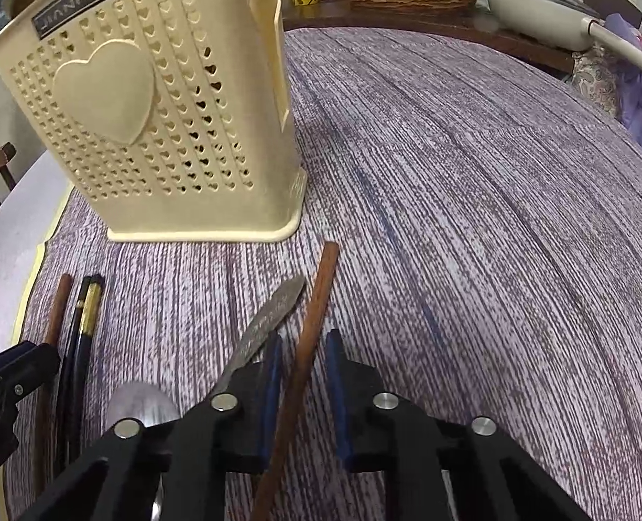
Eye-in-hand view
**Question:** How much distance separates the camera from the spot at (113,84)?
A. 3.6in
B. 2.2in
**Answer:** A

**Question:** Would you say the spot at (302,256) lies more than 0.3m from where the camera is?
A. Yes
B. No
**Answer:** B

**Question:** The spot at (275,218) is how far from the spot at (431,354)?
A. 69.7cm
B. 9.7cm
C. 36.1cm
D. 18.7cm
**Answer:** B

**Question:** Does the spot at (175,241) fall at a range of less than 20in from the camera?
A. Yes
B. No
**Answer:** A

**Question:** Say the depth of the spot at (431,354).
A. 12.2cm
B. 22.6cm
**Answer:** A

